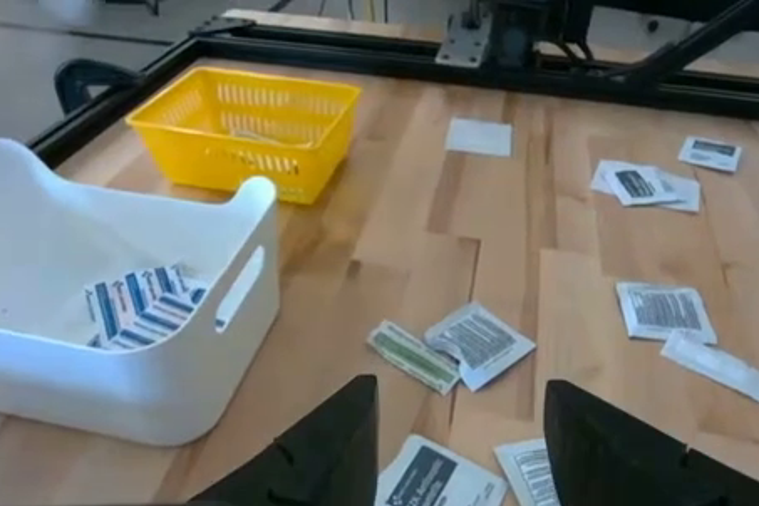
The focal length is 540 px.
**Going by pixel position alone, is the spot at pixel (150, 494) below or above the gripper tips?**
Below

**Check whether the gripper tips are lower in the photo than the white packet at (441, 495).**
No

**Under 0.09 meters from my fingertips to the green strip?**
No

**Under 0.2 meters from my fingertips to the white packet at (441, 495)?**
Yes

